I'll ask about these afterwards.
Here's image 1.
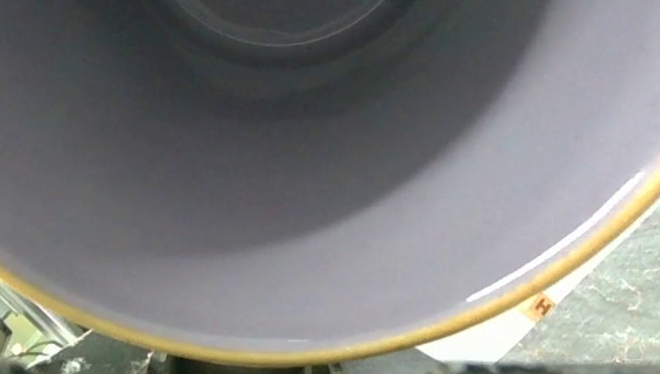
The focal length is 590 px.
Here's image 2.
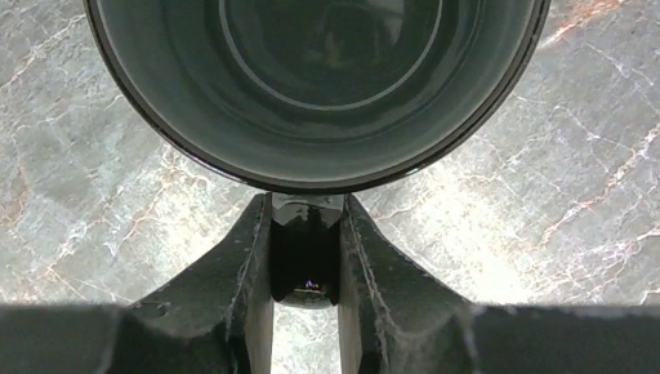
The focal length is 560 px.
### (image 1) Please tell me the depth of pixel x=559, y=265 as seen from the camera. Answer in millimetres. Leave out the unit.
78

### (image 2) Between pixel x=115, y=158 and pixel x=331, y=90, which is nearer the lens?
pixel x=331, y=90

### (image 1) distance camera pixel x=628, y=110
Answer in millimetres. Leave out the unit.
85

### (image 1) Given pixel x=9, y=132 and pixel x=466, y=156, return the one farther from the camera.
pixel x=466, y=156

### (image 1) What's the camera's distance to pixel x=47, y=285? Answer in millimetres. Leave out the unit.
59

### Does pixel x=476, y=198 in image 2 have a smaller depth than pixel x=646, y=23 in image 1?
no

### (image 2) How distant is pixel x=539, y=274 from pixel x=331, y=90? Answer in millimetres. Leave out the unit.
115

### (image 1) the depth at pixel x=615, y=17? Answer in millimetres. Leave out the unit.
93

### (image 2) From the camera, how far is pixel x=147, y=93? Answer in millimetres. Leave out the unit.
108

